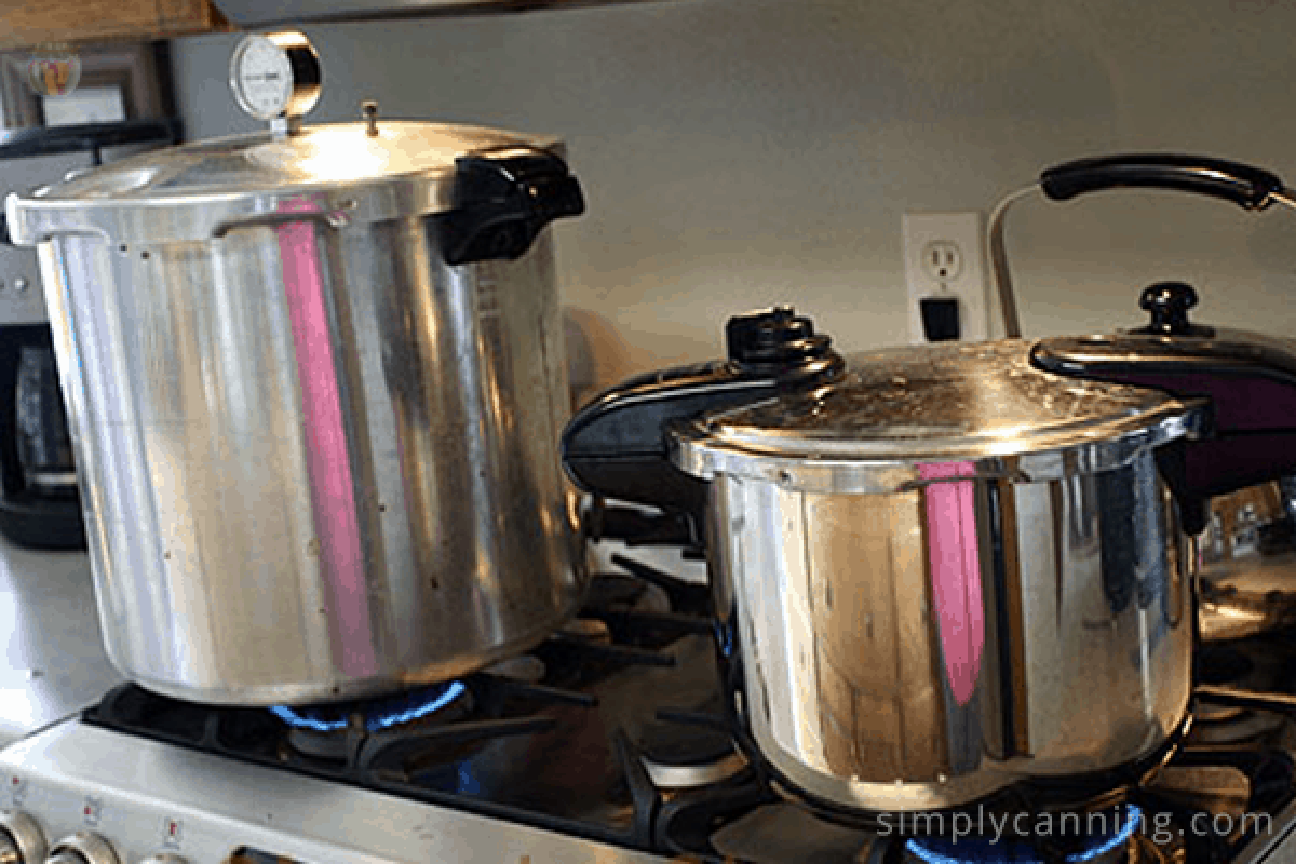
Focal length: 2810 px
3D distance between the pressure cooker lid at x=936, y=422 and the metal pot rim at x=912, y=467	0.04m
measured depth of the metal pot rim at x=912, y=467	1.42m
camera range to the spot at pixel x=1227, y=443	1.49m
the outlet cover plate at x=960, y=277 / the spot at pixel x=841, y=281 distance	0.10m
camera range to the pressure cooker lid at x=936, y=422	1.45m
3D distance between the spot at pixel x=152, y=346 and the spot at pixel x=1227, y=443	0.66m
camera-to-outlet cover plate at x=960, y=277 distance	2.03m
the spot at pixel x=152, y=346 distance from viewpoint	1.73m
